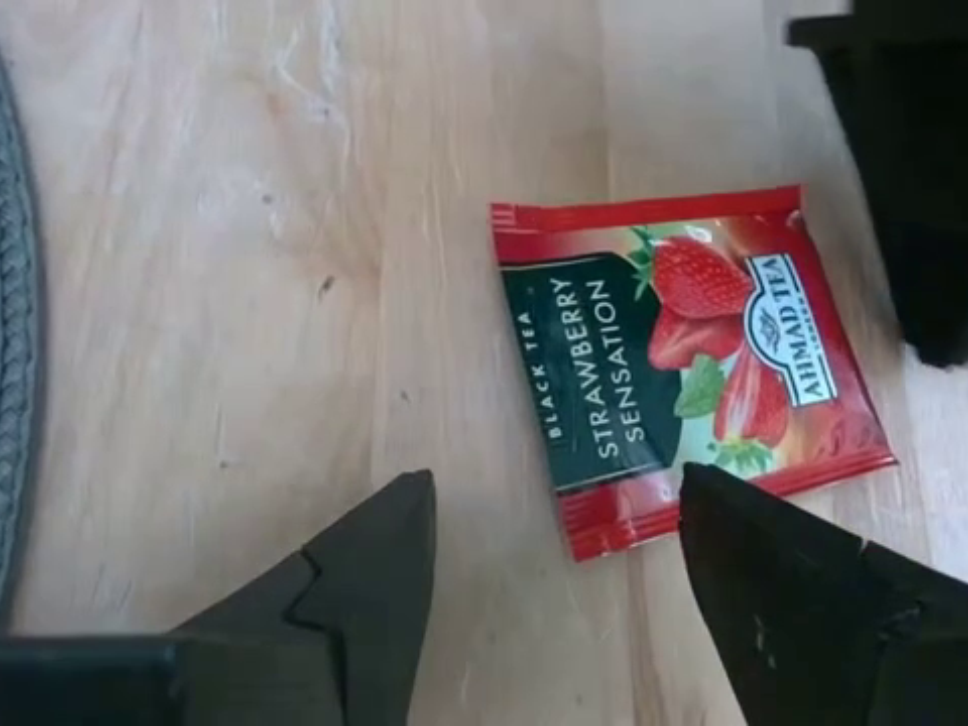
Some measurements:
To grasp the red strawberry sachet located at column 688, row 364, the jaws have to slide right.
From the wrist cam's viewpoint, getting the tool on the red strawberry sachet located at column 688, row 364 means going up.
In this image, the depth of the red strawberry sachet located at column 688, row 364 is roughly 127 mm.
